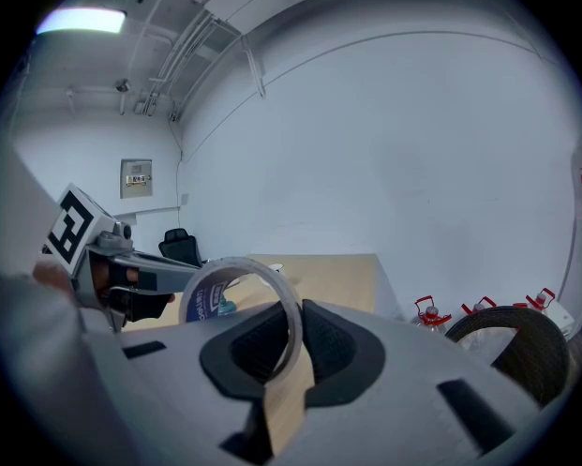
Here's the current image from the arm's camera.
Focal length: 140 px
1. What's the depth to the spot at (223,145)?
122.0 centimeters
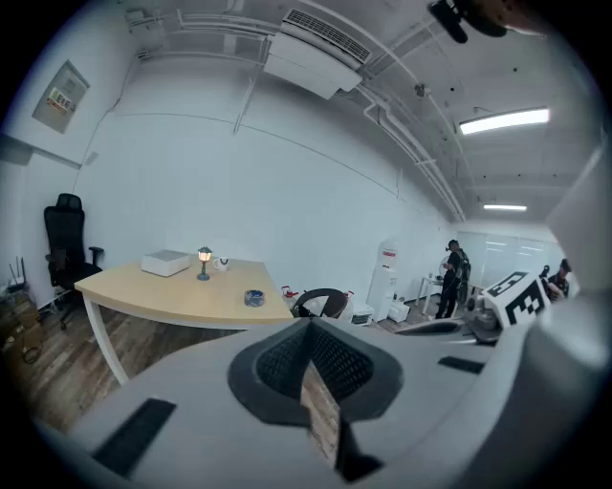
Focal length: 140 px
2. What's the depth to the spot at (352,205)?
191.1 centimeters
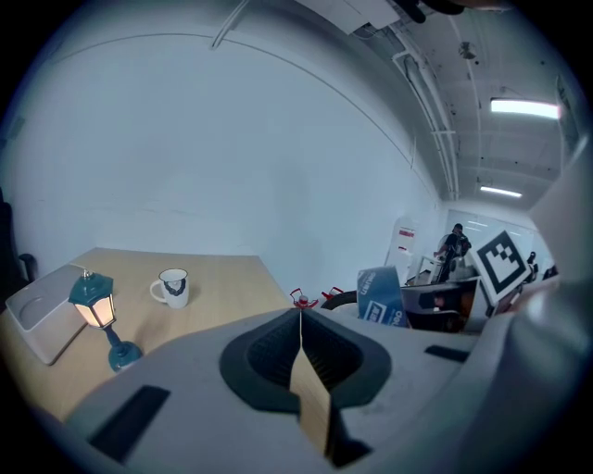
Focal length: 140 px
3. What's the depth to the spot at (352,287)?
146.2 centimeters
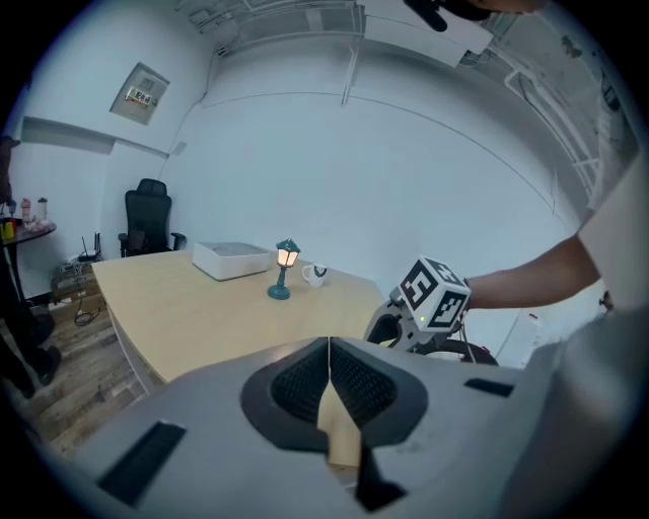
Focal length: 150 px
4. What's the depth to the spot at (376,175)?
96.7 centimeters
